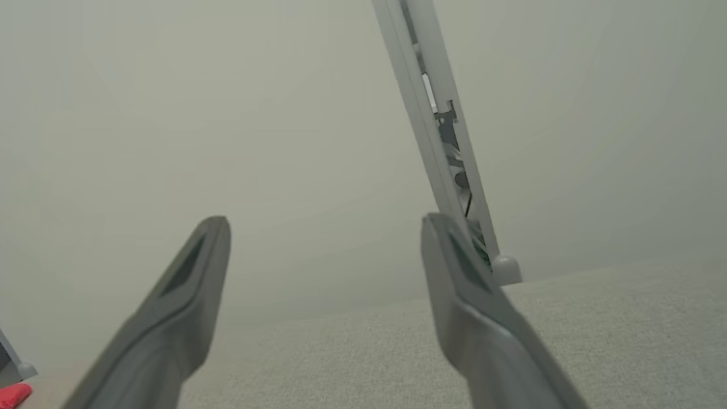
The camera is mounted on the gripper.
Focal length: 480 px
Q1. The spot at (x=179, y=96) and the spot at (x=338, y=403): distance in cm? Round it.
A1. 52 cm

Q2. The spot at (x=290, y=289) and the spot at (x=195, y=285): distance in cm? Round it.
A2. 74 cm

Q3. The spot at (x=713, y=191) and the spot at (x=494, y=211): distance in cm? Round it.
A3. 28 cm

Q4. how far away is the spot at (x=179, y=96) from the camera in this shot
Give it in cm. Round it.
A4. 70 cm

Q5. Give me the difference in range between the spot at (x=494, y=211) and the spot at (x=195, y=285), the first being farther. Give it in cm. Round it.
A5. 64 cm

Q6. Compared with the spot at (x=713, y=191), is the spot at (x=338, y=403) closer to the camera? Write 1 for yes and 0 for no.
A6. 1

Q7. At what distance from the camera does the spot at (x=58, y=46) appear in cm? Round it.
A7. 68 cm

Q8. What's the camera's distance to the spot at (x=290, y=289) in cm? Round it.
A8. 81 cm

